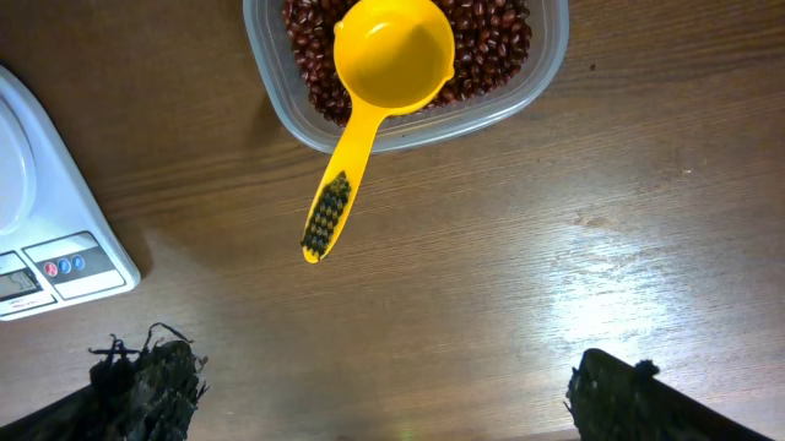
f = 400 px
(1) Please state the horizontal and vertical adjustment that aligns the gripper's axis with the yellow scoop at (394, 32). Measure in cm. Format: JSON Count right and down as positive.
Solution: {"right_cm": 0.2, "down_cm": -7.4}
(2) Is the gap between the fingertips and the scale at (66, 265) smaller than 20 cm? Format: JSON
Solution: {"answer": false}
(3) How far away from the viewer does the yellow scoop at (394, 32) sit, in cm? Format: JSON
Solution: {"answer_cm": 21.7}
